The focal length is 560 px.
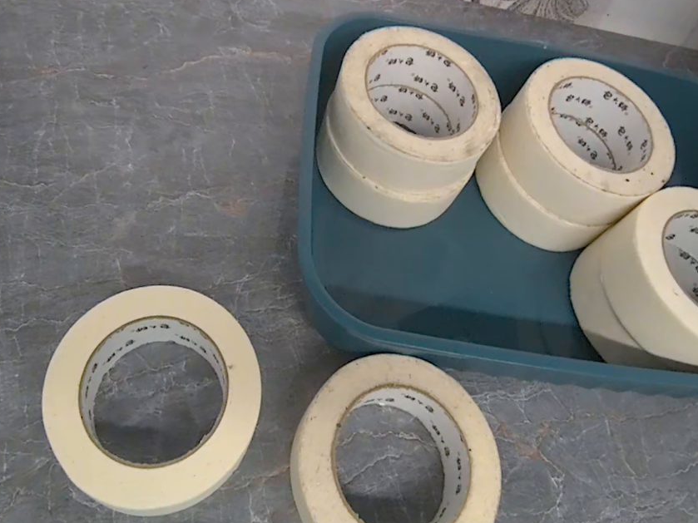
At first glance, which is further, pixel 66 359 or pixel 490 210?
pixel 490 210

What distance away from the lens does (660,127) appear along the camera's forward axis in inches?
16.91

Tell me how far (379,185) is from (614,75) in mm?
201

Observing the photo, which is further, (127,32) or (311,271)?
(127,32)

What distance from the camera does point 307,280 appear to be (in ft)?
1.013

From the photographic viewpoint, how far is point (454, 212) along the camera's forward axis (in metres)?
0.443

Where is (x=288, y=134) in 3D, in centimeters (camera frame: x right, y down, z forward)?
(-5.0, -9.5, 44.2)

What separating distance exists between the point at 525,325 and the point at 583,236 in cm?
7.9

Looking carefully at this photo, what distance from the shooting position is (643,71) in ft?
1.518

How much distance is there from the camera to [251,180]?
41.4cm

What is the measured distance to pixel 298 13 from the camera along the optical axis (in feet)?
1.673

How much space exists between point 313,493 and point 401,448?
0.079m

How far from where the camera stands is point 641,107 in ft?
1.426

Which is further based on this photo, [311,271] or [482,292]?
[482,292]

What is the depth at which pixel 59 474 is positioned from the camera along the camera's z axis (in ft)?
0.971

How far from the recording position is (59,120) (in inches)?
15.62

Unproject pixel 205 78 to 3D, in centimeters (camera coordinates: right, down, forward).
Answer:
(-11.9, -14.1, 44.8)

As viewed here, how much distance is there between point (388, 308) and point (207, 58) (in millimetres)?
249

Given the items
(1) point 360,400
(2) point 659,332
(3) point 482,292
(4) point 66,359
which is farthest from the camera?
(3) point 482,292

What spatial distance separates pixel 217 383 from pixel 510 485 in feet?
0.633

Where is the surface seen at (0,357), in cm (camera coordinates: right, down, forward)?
(-20.9, 5.4, 31.4)

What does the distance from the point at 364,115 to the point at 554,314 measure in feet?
0.642

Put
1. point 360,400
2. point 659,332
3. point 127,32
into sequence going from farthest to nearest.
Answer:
point 127,32
point 659,332
point 360,400
